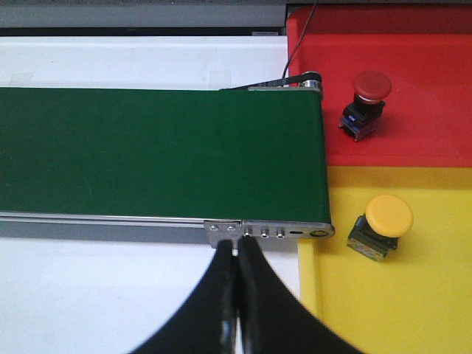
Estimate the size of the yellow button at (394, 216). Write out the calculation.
Physical size ≈ 3.7 cm
Edges: (366, 216), (412, 216)
Size in the image = 412 − 366 = 46 px
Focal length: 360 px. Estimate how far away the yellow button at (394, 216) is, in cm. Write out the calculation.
Distance = focal length × physical size / size in the image = 360 × 3.7 / 46 = 29.0 cm
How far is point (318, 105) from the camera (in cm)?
37.7
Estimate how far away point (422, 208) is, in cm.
38.5
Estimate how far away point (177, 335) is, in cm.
6.6
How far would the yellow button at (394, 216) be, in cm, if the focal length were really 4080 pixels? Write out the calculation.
Distance = focal length × physical size / size in the image = 4080 × 3.7 / 46 = 328.2 cm
